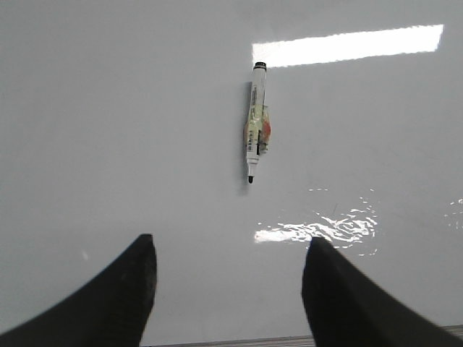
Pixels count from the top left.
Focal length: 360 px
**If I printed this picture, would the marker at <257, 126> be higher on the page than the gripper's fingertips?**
yes

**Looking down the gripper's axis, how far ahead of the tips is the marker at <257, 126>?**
278mm

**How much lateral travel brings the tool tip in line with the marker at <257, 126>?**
right 33mm

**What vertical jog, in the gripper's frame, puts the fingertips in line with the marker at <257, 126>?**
down 31mm

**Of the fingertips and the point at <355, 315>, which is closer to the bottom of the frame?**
the point at <355, 315>

